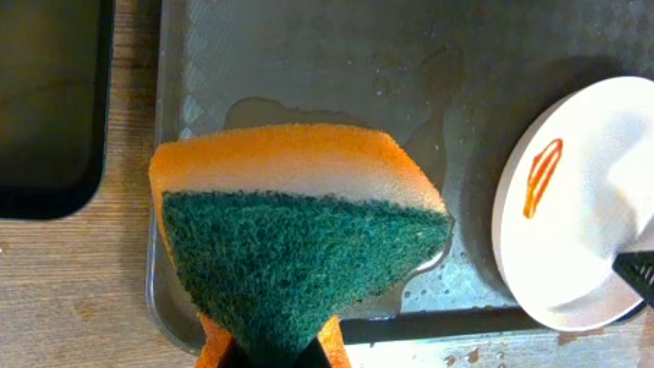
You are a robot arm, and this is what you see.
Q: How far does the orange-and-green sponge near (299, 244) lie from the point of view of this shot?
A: Approximately 67 mm.
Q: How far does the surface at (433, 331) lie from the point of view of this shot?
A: Approximately 347 mm.
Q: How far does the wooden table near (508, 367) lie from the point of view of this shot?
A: Approximately 387 mm.
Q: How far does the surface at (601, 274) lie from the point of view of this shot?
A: Approximately 402 mm.
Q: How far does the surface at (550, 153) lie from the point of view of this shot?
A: Approximately 350 mm.
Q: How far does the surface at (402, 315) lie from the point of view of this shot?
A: Approximately 334 mm.
